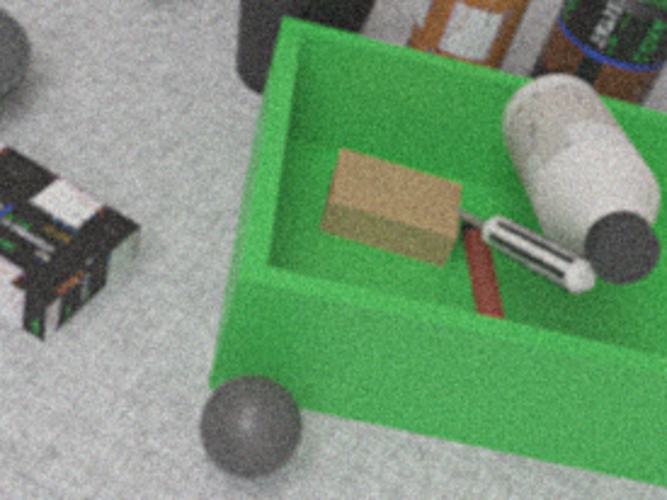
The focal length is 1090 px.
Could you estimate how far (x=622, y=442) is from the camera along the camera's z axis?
0.502m

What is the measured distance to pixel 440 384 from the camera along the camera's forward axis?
0.481 m

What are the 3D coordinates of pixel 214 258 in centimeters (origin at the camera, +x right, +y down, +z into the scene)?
(-6.1, 0.4, 55.3)

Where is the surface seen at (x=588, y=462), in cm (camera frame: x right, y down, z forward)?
(11.9, 9.9, 51.4)

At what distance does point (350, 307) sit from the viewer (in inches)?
17.74

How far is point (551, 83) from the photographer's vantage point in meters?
0.577

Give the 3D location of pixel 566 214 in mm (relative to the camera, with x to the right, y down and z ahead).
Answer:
(105, -16, 493)

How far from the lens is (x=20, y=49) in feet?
1.937

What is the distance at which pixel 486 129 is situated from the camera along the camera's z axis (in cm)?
61.9

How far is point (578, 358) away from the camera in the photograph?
0.464 meters

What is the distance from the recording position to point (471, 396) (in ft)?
1.594

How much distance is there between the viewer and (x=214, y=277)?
0.543 metres
